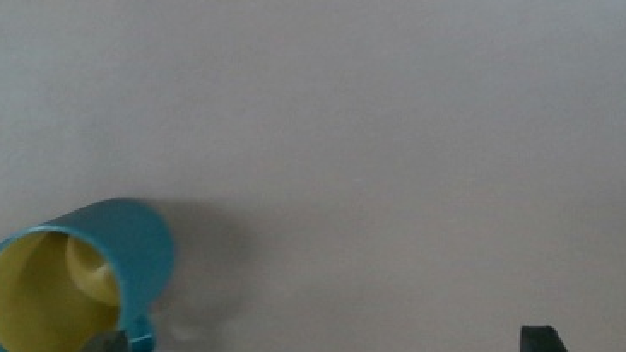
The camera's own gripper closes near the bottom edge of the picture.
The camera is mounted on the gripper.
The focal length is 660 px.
L/R offset to the cup near (79, 275) from the tips? Roughly is fine.
Answer: left by 181 mm
How far forward along the gripper's axis does the cup near (79, 275) sit relative to the gripper's fingertips? Roughly is fine.
Answer: 269 mm
